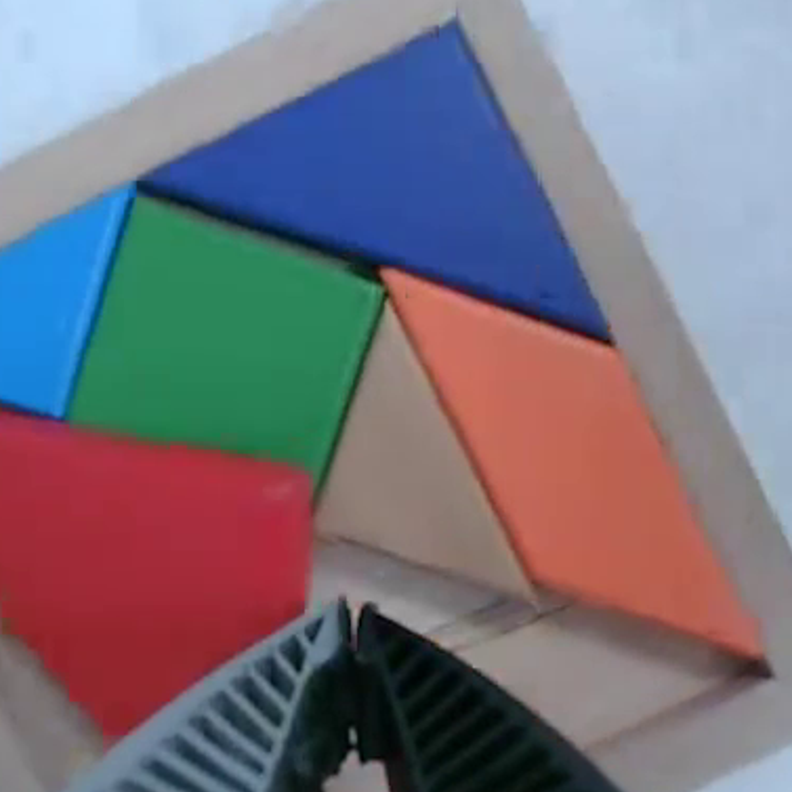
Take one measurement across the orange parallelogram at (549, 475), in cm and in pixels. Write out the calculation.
Physical size ≈ 2.4 cm
Edge pixels: (493, 504), (650, 424)
Apparent size = √((650 - 493)² + (504 - 424)²) = 176 px
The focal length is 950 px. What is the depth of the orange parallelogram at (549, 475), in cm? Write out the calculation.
Depth = focal length × physical size / apparent size = 950 × 2.4 / 176 = 13.0 cm
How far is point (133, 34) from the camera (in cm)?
13.3
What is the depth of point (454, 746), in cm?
10.1
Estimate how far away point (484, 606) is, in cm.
13.7
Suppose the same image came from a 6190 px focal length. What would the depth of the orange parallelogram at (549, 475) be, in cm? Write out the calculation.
Depth = focal length × physical size / apparent size = 6190 × 2.4 / 176 = 84.4 cm
